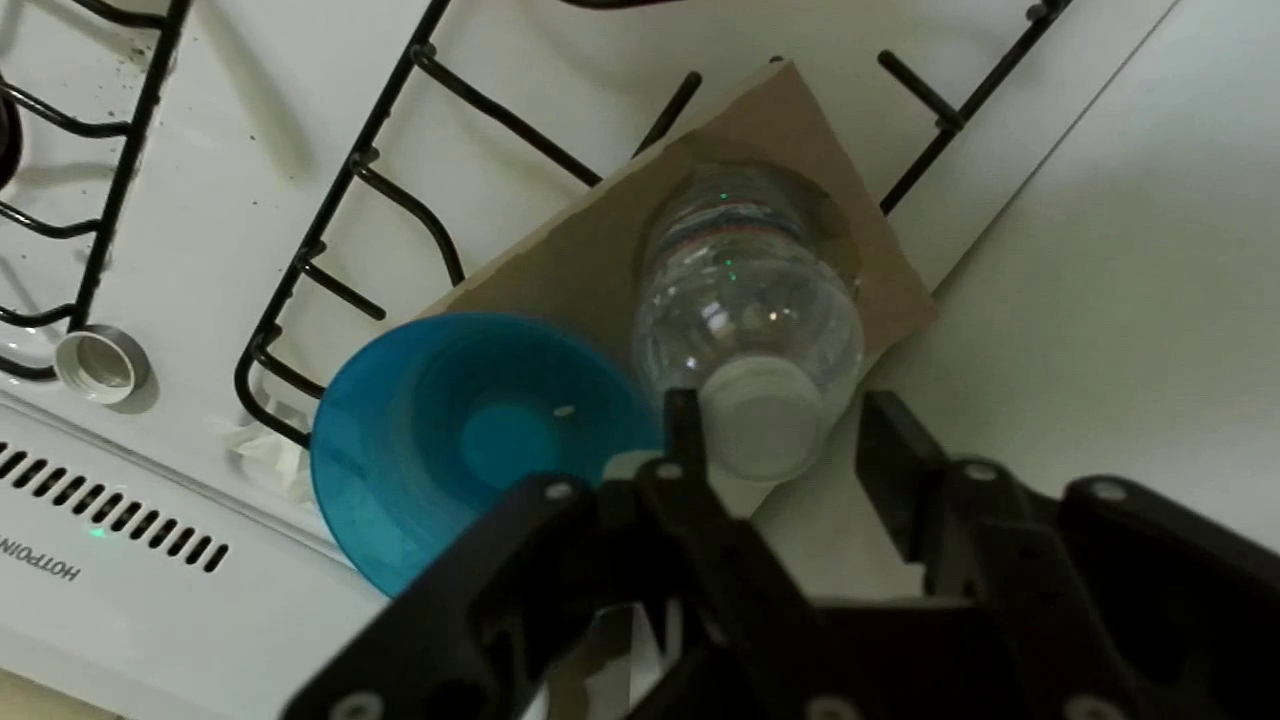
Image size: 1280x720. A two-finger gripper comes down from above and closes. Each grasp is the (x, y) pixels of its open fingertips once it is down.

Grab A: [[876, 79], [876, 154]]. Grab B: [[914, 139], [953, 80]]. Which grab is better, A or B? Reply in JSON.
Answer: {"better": "B", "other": "finger_hits_object"}

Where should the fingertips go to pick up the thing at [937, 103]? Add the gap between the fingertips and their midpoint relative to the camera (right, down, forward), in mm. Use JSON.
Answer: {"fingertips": [[892, 119], [936, 67]], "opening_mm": 28, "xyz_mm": [123, -124, 336]}

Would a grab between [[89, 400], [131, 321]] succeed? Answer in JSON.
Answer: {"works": true}

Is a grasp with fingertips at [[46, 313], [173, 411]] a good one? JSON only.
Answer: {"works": false, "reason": "blocked"}

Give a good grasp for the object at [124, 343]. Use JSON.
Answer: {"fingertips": [[80, 414], [131, 299]]}

